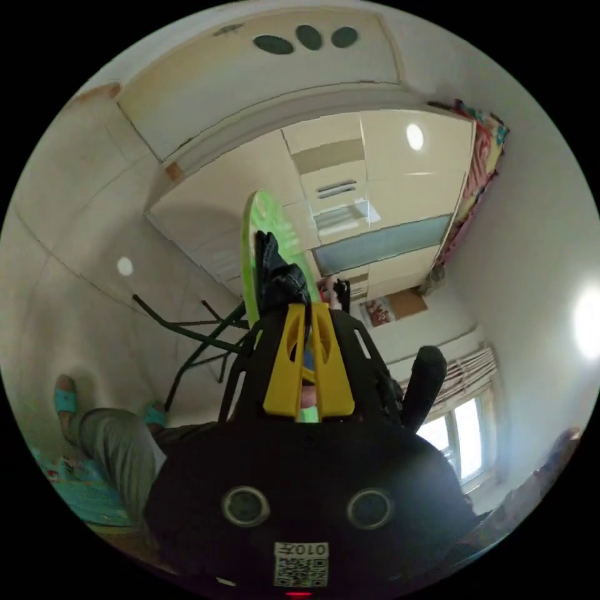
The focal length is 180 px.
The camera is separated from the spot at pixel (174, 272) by 38.8 inches.
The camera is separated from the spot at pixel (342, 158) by 29.0 inches.
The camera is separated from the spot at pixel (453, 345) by 82.1 inches.
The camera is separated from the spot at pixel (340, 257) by 61.3 inches.
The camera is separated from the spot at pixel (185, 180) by 25.9 inches.
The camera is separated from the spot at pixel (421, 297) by 100.9 inches.
